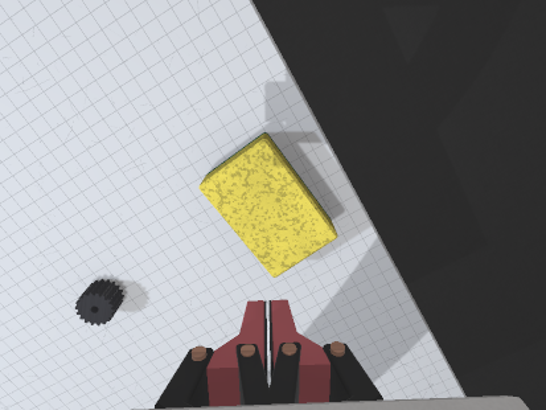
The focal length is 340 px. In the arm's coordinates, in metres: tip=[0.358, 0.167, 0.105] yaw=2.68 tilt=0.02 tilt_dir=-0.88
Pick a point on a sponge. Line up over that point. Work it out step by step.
Sponge: at (269, 205)
Spot straight below the gripper: (268, 210)
Error right in the picture ≈ 0.000 m
Error up in the picture ≈ 0.004 m
Picture right, in the arm's axes = (cos(yaw), sin(yaw)) = (cos(2.68), sin(2.68)) = (-0.895, 0.445)
Picture up, in the arm's axes = (-sin(yaw), cos(yaw)) = (-0.445, -0.895)
Move = error right × picture right + error up × picture up = 0.000 × (-0.895, 0.445) + 0.004 × (-0.445, -0.895) = (-0.002, -0.004) m
Goal = tip + move = (0.358, 0.167) + (-0.002, -0.004) = (0.356, 0.163) m
Distance to move = √((-0.002)² + (-0.004)²) = 0.004 m
Lined up before the move (within 0.02 m)? 0.004 < 0.02, so yes
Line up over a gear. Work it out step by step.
Gear: at (99, 302)
Spot straight below the gripper: (268, 210)
Error right in the picture ≈ -0.138 m
Error up in the picture ≈ -0.082 m
Picture right, in the arm's axes = (cos(yaw), sin(yaw)) = (cos(2.68), sin(2.68)) = (-0.895, 0.445)
Picture up, in the arm's axes = (-sin(yaw), cos(yaw)) = (-0.445, -0.895)
Move = error right × picture right + error up × picture up = -0.138 × (-0.895, 0.445) + (-0.082) × (-0.445, -0.895) = (0.160, 0.012) m
Goal = tip + move = (0.358, 0.167) + (0.160, 0.012) = (0.518, 0.179) m
Distance to move = √(0.160² + 0.012²) = 0.160 m
Lined up before the move (within 0.02 m)? 0.160 ≥ 0.02, so no
